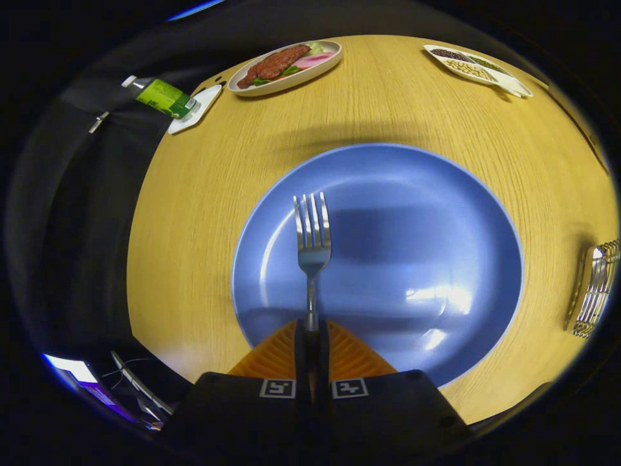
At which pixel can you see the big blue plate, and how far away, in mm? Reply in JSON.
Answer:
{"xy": [413, 259], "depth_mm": 140}

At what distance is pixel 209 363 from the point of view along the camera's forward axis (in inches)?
7.94

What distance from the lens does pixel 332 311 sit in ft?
0.500

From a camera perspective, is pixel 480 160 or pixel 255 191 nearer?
pixel 480 160

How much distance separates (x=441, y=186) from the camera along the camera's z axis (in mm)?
132

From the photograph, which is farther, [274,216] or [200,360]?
[200,360]

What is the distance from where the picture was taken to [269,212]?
0.168 metres

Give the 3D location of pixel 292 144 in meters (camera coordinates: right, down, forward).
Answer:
(-0.020, -0.110, 0.212)

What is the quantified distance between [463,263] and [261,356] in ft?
0.480

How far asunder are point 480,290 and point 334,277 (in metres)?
0.114

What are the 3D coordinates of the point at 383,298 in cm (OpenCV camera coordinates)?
(5.3, 5.4, 14.3)

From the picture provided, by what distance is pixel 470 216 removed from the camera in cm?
12.0

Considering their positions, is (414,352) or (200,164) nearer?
(414,352)

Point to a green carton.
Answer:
(163, 97)

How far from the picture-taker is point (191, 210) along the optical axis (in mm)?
254

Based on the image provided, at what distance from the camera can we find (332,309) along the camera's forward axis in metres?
0.153

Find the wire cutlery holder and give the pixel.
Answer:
(594, 288)

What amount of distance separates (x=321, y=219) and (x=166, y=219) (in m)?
0.263

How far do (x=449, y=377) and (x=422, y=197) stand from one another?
15.2 cm

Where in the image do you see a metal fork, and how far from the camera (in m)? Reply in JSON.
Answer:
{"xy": [312, 249], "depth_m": 0.158}

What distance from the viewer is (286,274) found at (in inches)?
6.68
